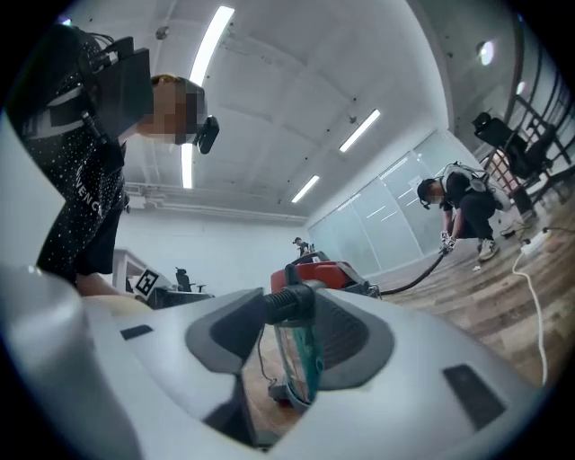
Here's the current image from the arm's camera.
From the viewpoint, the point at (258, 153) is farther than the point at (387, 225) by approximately 0.49 m.
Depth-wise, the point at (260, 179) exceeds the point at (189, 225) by 0.95 m.
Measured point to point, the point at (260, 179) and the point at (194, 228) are 2.72 m apart.
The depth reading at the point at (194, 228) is 3.64 m.
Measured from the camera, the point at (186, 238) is 3.39 m away.
